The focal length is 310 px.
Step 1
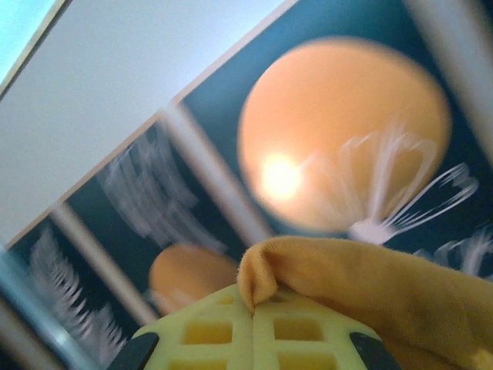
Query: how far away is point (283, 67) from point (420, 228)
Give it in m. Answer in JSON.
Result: {"answer_m": 0.286}
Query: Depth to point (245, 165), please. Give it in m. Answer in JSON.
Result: {"answer_m": 0.458}
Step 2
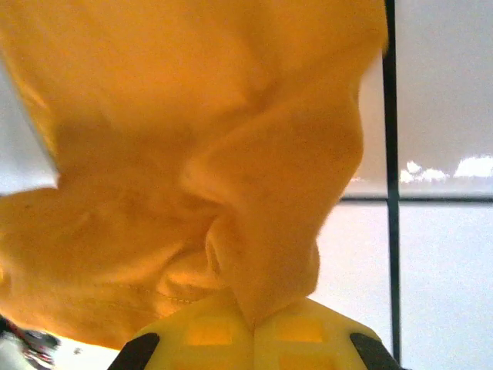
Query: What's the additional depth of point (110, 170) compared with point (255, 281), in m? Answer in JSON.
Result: {"answer_m": 0.080}
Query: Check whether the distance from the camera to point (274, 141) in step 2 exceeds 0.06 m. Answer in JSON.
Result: {"answer": true}
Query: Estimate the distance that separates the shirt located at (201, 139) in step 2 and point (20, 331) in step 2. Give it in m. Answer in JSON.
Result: {"answer_m": 0.411}
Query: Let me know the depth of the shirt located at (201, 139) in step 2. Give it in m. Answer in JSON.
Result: {"answer_m": 0.134}
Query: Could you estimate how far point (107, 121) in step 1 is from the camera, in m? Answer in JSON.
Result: {"answer_m": 0.504}
